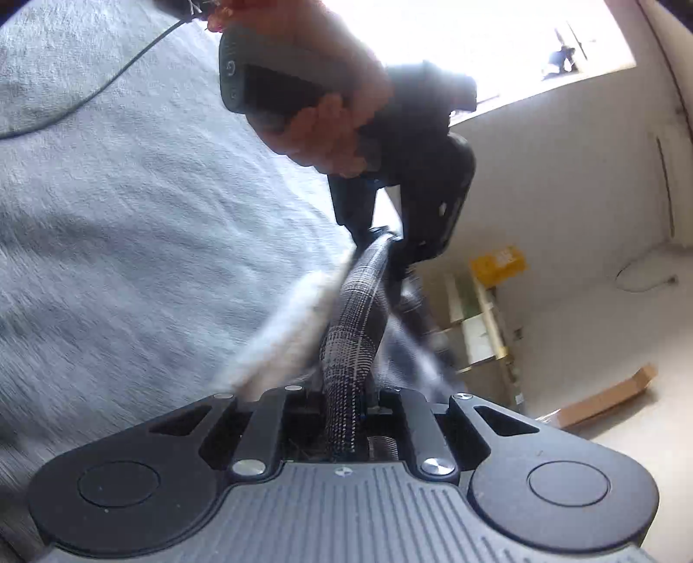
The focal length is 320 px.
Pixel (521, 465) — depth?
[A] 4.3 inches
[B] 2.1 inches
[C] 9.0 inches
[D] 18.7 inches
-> B
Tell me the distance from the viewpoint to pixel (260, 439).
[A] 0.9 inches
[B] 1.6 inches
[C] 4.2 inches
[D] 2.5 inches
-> D
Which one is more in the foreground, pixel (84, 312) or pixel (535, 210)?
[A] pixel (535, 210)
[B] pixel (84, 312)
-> B
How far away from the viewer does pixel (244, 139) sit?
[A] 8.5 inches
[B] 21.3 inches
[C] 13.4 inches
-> C
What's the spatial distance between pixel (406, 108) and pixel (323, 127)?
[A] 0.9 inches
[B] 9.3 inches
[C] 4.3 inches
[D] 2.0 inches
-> D
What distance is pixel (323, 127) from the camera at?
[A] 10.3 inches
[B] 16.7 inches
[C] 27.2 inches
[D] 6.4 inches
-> D
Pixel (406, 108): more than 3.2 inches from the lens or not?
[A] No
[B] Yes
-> B
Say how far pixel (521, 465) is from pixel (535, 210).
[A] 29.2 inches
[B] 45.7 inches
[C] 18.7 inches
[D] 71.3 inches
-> D
